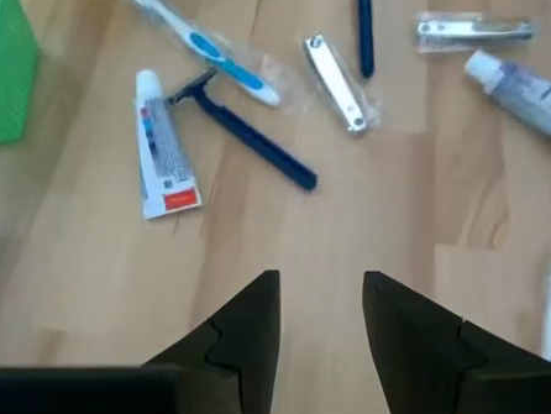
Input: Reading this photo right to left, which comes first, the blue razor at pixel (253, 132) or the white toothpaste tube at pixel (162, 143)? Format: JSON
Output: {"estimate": "the blue razor"}
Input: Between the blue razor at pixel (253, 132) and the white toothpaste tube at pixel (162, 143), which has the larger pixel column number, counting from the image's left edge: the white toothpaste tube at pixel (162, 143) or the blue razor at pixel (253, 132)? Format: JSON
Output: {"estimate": "the blue razor"}
